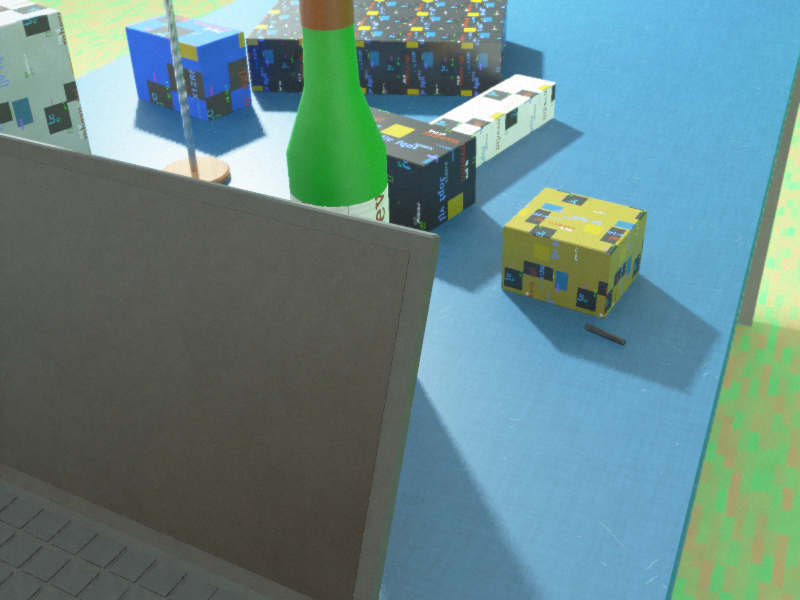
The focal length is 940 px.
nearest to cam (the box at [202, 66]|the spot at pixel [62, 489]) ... The spot at pixel [62, 489]
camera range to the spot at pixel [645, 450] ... 21.1 inches
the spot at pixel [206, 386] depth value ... 17.3 inches
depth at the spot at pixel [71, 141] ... 25.3 inches
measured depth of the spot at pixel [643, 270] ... 27.6 inches
